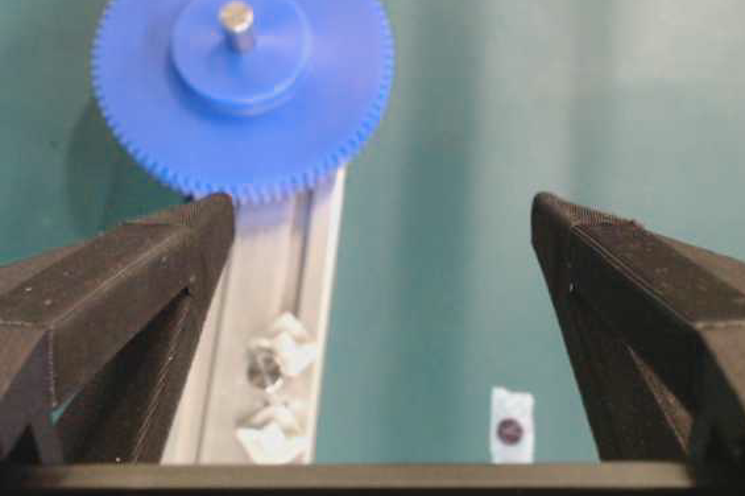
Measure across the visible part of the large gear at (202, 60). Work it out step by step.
True size ≈ 12.4 cm
Edges: (94, 42), (388, 91)
Size in the image = √((388 - 94)² + (91 - 42)²) = 298 px
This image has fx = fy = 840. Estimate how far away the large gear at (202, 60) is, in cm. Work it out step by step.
Depth = focal length · true size / size in the image = 840 · 12.4 / 298 = 35.0 cm
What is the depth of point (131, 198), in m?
0.390
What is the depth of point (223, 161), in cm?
34.0
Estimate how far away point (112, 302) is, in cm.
10.8
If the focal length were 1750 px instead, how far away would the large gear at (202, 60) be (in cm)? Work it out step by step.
Depth = focal length · true size / size in the image = 1750 · 12.4 / 298 = 72.8 cm
